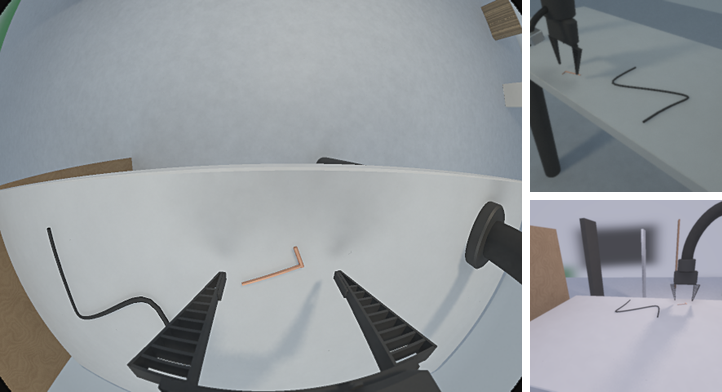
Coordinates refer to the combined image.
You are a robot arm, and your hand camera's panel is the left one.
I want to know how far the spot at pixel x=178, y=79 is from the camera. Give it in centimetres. 80.1 centimetres
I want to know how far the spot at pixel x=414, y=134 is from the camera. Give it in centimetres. 84.6 centimetres
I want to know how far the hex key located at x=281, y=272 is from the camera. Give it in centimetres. 14.1 centimetres
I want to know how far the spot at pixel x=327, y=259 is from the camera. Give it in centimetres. 14.1 centimetres
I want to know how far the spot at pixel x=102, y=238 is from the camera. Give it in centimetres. 14.1 centimetres
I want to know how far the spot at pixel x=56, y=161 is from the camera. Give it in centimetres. 89.2 centimetres
